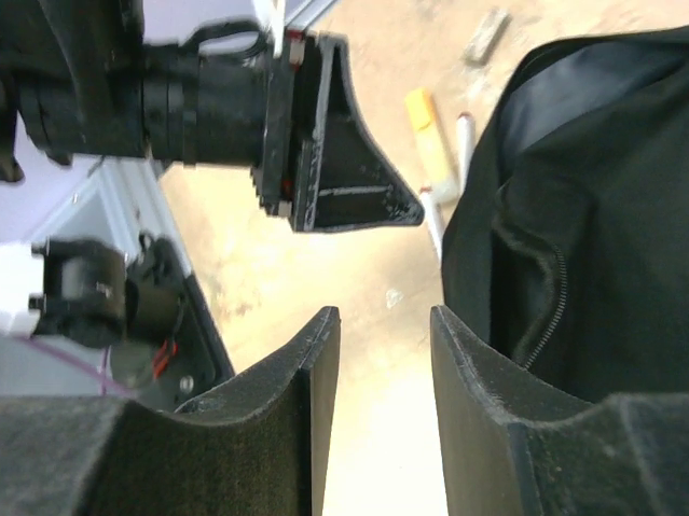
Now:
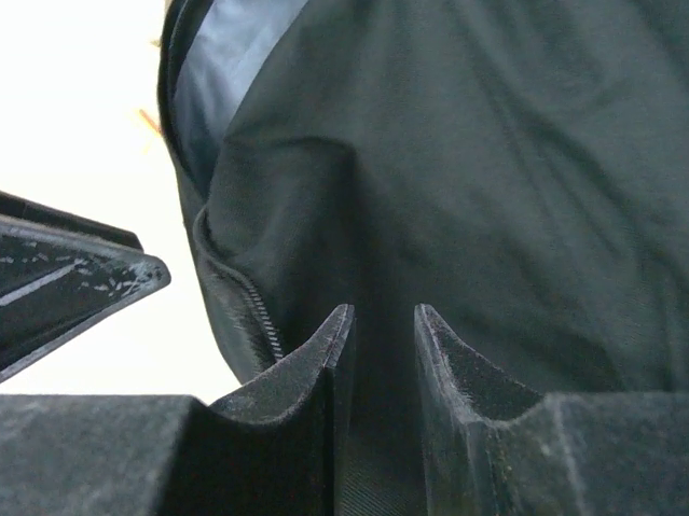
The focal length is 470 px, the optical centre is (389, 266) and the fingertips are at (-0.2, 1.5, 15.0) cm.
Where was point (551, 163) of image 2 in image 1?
out of view
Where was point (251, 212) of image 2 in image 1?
[535, 211]
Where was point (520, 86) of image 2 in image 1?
out of view
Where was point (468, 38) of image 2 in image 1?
out of view
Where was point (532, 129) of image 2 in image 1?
out of view
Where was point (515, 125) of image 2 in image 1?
out of view
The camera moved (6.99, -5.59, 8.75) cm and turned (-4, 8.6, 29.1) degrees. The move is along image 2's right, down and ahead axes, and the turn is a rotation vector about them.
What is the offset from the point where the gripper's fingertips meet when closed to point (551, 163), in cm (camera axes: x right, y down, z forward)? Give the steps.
In image 1: out of view, so can't triangulate
Estimated depth: about 18.1 cm
Right of the camera = (x - centre x) * depth / focal length = (551 - 389) * 18.1 / 470 = 6.2 cm
Down from the camera = (y - centre y) * depth / focal length = (163 - 266) * 18.1 / 470 = -4.0 cm
Offset = (right, down, depth) - fingertips = (6.2, -4.0, 18.1) - (-0.2, 1.5, 15.0) = (6.4, -5.5, 3.1) cm
Between the fingers? no
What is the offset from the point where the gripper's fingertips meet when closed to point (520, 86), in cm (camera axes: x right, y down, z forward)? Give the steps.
In image 1: out of view, so can't triangulate
Estimated depth: about 17.6 cm
Right of the camera = (x - centre x) * depth / focal length = (520 - 389) * 17.6 / 470 = 4.9 cm
Down from the camera = (y - centre y) * depth / focal length = (86 - 266) * 17.6 / 470 = -6.7 cm
Offset = (right, down, depth) - fingertips = (4.9, -6.7, 17.6) - (-0.2, 1.5, 15.0) = (5.1, -8.2, 2.6) cm
Between the fingers? no
